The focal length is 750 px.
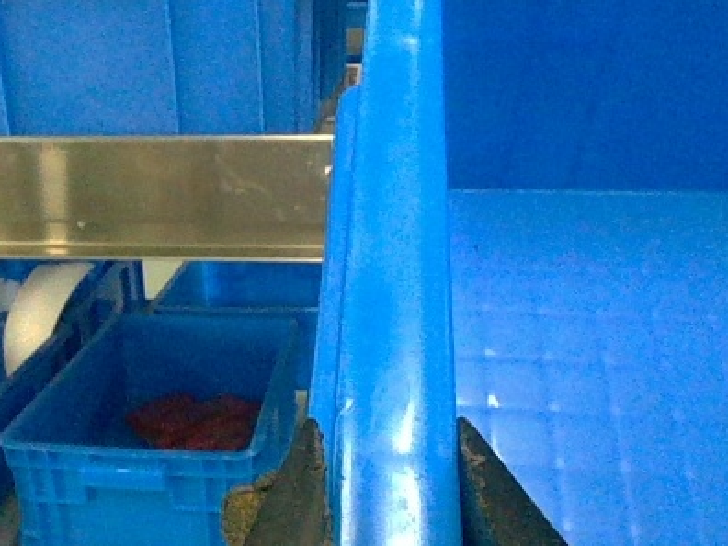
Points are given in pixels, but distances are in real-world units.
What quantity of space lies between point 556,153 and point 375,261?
214 millimetres

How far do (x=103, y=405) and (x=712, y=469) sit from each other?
92.5 cm

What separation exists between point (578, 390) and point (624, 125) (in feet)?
0.342

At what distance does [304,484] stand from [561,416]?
20.4cm

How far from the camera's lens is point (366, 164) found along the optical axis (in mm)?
128

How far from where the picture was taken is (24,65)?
0.557 m

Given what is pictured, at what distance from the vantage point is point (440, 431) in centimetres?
9.5

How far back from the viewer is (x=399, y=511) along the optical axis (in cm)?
8.7

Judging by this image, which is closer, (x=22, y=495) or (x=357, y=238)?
(x=357, y=238)

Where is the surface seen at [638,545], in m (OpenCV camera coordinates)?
(0.087, 0.086, 0.239)

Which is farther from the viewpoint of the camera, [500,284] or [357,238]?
[500,284]

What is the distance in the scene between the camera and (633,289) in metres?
0.300

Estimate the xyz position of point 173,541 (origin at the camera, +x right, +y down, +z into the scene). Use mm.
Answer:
(-223, 316, 857)

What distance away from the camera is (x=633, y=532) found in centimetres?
24.2

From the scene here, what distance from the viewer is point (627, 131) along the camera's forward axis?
297 millimetres

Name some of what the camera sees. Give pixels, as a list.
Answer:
- shelf (26, 199)

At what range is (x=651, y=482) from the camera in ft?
0.832

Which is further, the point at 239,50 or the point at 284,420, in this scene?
the point at 284,420
